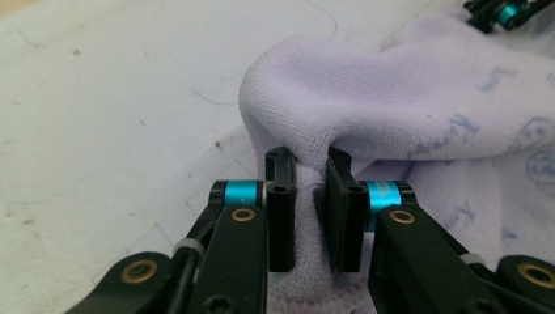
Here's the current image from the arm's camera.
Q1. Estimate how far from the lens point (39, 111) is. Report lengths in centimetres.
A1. 19.9 cm

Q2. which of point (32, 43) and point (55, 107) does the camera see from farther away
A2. point (32, 43)

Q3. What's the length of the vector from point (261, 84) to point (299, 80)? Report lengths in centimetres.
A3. 1.9 cm

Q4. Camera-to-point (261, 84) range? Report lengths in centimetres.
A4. 12.0 cm

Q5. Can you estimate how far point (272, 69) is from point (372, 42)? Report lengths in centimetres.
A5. 15.1 cm

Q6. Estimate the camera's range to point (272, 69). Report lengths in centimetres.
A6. 12.5 cm

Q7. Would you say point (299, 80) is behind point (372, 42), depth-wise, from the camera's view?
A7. no

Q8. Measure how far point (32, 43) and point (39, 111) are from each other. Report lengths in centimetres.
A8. 8.3 cm

